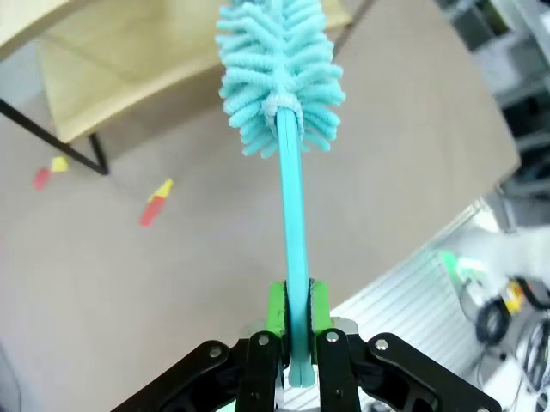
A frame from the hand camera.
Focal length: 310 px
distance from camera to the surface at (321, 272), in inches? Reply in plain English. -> Measured from the camera, the surface at (321, 272) is 20 inches away.
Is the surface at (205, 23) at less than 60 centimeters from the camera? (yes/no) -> yes
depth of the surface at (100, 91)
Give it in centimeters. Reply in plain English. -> Seen from the camera, the surface at (100, 91) lies at a depth of 30 centimeters.
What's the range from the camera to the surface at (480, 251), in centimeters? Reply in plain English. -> The depth of the surface at (480, 251) is 64 centimeters.
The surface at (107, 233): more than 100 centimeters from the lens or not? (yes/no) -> no
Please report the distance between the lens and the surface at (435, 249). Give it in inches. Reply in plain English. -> The distance between the lens and the surface at (435, 249) is 28 inches.
